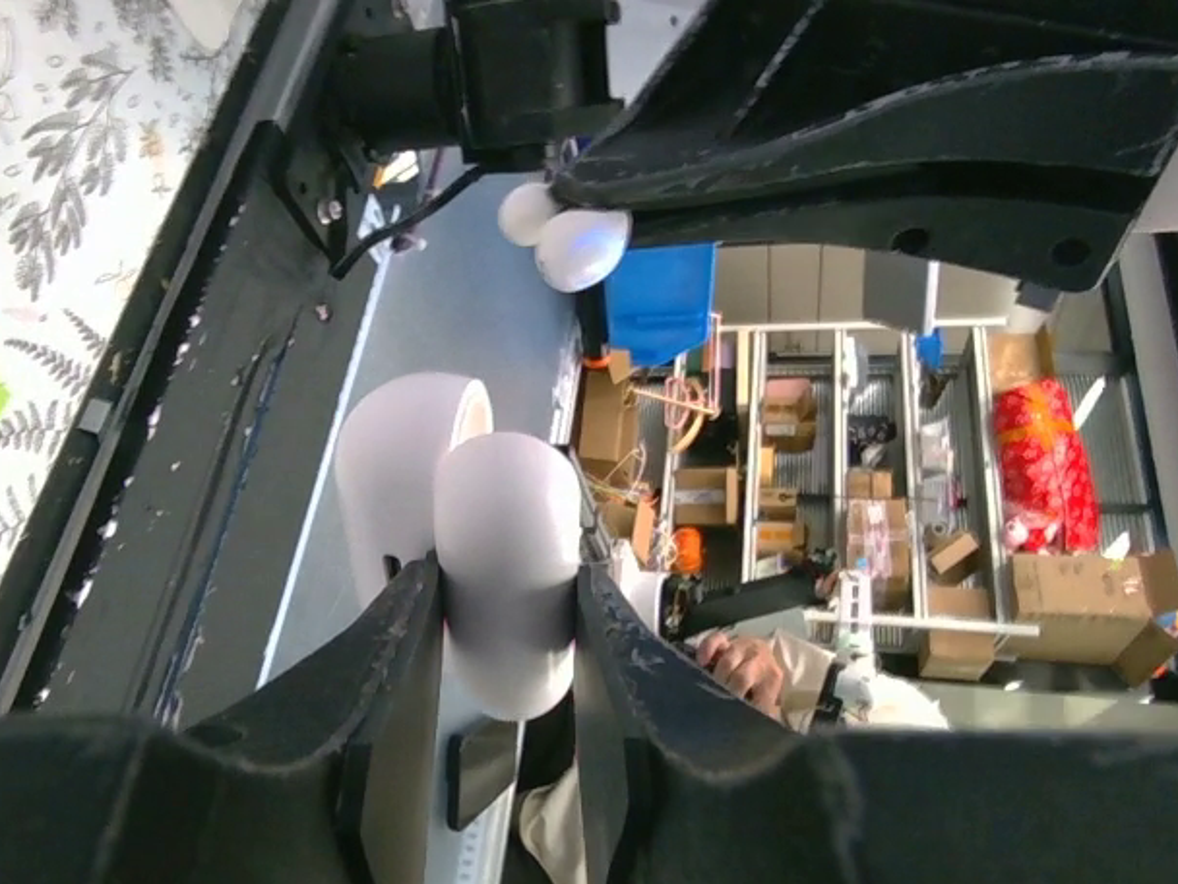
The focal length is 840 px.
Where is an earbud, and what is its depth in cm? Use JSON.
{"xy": [584, 233], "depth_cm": 16.6}
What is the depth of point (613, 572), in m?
1.047
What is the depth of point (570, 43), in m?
0.407
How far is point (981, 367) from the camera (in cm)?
403.6
